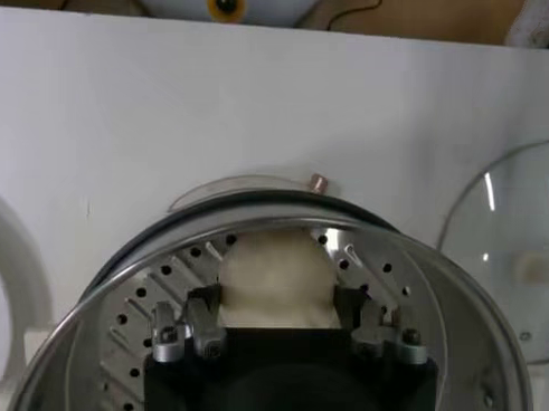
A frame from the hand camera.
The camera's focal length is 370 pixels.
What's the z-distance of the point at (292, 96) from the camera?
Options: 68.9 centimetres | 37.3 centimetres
37.3 centimetres

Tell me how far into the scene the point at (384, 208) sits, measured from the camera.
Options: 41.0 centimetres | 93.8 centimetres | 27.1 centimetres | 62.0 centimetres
41.0 centimetres

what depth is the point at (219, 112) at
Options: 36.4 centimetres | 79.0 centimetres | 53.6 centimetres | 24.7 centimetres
36.4 centimetres

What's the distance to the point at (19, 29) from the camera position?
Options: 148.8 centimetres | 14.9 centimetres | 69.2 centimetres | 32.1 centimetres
32.1 centimetres

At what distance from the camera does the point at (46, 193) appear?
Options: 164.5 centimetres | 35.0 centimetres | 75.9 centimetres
35.0 centimetres

